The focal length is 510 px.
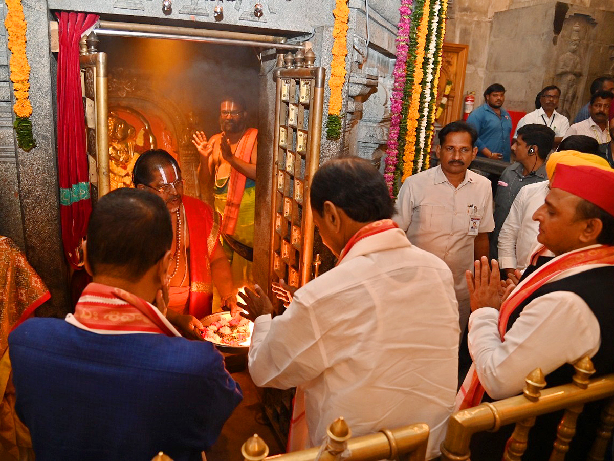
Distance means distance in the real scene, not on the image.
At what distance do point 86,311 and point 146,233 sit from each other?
27 centimetres

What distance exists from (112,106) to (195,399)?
3.70 m

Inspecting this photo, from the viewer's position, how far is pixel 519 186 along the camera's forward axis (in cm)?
465

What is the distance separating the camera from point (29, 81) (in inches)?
129

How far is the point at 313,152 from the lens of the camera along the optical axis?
3.39 meters

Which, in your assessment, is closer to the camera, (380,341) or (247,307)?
(380,341)

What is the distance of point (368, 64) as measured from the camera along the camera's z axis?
4562 mm

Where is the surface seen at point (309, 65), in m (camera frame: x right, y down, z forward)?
(0.02, -1.11, 3.45)

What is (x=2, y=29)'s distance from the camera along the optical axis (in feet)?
10.4

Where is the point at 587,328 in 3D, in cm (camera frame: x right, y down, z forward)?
(94, 33, 171)

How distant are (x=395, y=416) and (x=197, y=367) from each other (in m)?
0.75

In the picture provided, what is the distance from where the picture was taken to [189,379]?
1.42 metres

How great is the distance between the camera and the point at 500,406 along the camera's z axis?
1554 millimetres

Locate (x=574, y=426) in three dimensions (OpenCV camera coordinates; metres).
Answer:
(0.91, 0.67, 1.74)

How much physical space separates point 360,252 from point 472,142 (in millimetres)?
2556

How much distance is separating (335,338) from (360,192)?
532 millimetres

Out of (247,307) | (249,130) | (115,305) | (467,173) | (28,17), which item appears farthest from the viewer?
(249,130)

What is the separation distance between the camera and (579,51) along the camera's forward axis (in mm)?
9305

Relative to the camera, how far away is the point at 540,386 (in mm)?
1571

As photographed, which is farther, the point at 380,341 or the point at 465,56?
the point at 465,56

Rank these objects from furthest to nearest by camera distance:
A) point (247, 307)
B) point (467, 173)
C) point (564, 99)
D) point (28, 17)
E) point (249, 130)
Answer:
1. point (564, 99)
2. point (249, 130)
3. point (467, 173)
4. point (28, 17)
5. point (247, 307)

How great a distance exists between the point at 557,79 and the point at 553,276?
8.85 metres

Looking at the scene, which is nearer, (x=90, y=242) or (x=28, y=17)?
(x=90, y=242)
